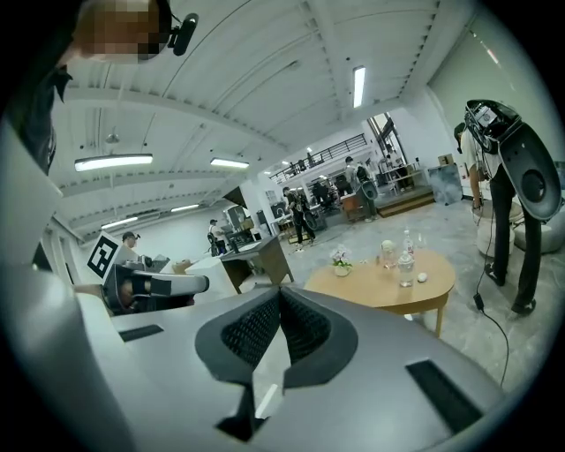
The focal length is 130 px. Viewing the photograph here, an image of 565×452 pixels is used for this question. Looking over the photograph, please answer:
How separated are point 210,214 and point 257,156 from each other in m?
3.45

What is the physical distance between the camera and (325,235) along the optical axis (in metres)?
3.44

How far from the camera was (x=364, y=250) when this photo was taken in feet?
6.25

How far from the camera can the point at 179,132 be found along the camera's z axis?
160.7 cm

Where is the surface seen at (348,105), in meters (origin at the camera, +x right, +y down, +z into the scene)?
(1.490, -2.668, 2.253)

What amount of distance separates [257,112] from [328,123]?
7.162 feet

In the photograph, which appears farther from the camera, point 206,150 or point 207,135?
point 206,150

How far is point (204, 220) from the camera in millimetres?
5332

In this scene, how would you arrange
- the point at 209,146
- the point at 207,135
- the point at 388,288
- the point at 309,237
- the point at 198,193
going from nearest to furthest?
1. the point at 388,288
2. the point at 207,135
3. the point at 209,146
4. the point at 309,237
5. the point at 198,193

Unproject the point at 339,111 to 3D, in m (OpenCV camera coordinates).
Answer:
(1.401, -2.747, 2.571)

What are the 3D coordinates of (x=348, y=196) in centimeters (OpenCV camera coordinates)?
(174.3, -71.0, 329.5)

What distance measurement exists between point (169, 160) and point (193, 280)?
10.569 feet

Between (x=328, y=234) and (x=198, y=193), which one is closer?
(x=328, y=234)

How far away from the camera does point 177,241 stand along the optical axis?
4427 millimetres

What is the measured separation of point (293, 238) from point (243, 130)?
118.52 inches

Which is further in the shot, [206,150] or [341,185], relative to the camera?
[341,185]

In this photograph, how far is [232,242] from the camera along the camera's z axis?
1.62 meters

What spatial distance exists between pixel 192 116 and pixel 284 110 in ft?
5.53

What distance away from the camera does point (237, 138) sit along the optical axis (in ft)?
8.22

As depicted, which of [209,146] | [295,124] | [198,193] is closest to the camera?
[209,146]

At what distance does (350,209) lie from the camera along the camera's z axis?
332.0 cm

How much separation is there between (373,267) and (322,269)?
1.387 feet

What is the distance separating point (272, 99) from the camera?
1753 millimetres
